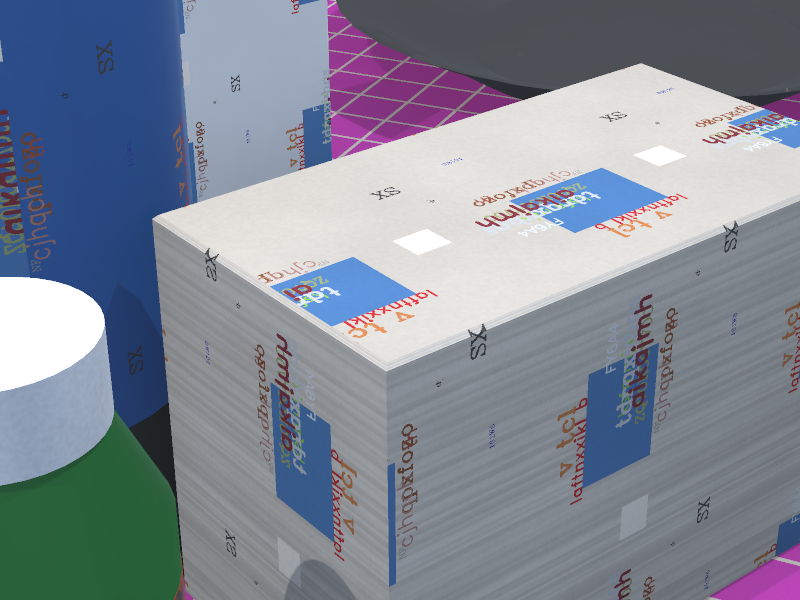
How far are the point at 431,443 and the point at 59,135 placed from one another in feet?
0.251

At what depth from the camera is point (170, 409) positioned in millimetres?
283

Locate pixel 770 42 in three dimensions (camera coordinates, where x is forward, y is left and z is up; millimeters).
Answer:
(565, -132, 91)

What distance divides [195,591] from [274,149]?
189mm

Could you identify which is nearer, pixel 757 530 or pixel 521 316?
pixel 521 316

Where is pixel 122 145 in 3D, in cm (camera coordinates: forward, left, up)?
(26.0, 4.5, 2.5)

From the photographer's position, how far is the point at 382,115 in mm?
517

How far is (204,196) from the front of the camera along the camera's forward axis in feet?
1.480

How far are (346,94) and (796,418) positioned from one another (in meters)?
0.271

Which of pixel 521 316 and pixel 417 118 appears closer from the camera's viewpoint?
pixel 521 316

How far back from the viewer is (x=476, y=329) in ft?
0.758

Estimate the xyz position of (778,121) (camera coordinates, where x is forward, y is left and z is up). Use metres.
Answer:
(0.299, -0.071, 0.034)

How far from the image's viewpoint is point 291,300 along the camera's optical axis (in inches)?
9.39

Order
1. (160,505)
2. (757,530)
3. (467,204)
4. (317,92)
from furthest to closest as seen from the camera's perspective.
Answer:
1. (317,92)
2. (757,530)
3. (467,204)
4. (160,505)

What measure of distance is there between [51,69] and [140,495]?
7.5cm

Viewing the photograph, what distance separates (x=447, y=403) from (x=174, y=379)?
65 mm

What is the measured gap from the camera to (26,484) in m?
0.194

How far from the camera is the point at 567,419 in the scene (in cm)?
25.2

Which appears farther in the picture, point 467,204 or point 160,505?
point 467,204

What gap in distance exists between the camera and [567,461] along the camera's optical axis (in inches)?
10.09

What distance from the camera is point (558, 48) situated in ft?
1.840

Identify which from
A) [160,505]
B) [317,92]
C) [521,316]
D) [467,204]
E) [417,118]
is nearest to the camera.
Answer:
[160,505]

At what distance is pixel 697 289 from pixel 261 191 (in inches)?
2.98
